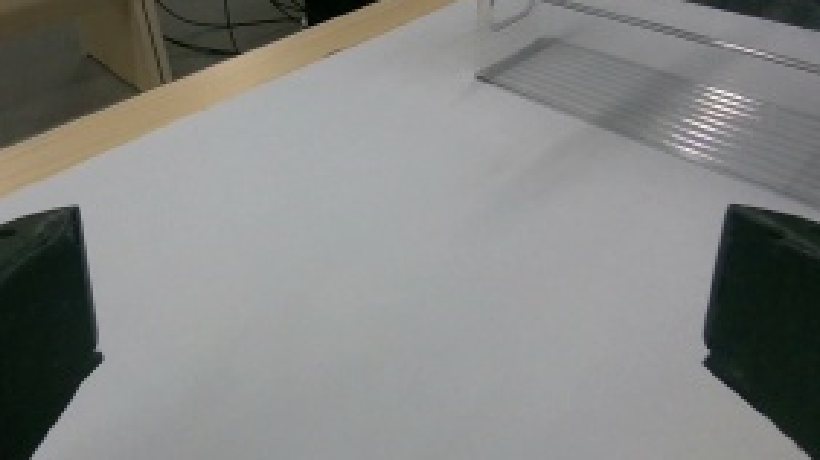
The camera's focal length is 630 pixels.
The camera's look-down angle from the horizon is 40°.
